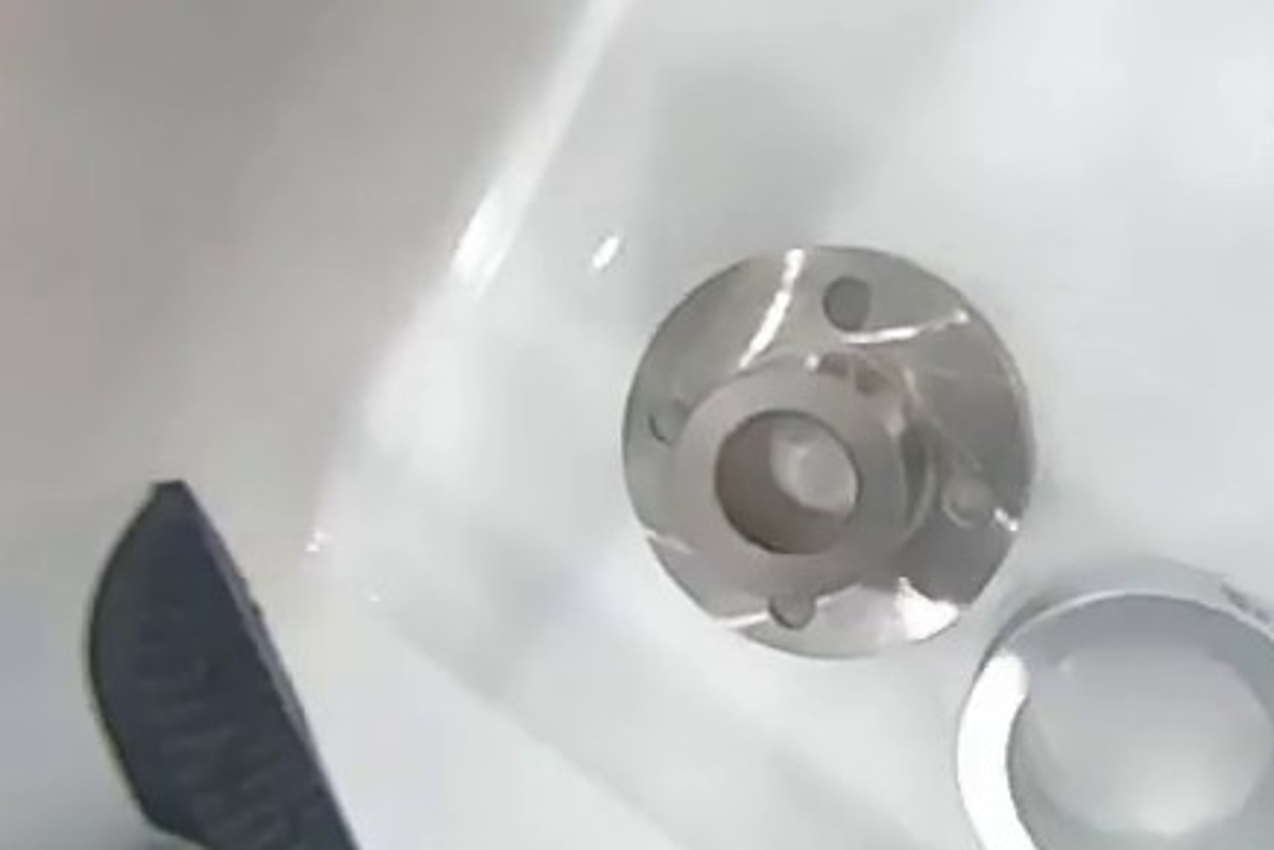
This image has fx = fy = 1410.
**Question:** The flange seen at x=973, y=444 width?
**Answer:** I'd estimate 5.4 cm.

